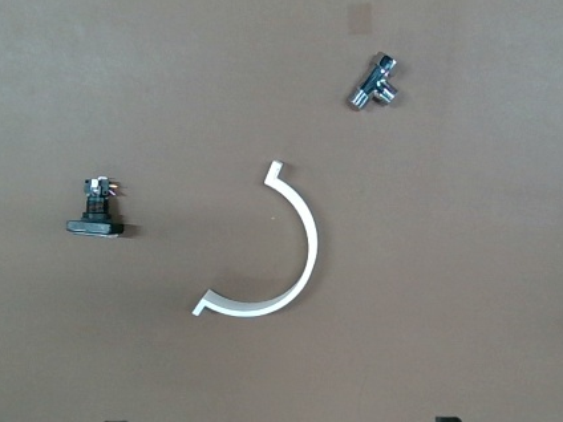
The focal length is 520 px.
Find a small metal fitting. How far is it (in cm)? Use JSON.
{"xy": [373, 88], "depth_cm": 51.9}
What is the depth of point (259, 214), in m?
0.566
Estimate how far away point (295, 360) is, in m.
0.596
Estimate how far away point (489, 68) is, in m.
0.517
